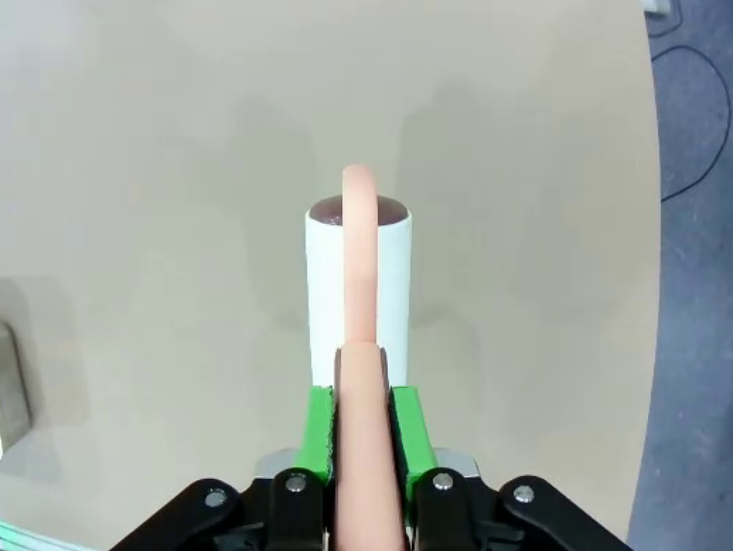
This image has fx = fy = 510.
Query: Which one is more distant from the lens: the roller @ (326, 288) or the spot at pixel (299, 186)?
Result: spot at pixel (299, 186)
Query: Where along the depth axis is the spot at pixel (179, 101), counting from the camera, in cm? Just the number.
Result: 33.1
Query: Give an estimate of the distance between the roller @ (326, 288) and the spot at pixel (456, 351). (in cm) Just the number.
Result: 16.9
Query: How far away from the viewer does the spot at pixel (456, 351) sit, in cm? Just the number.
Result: 33.3
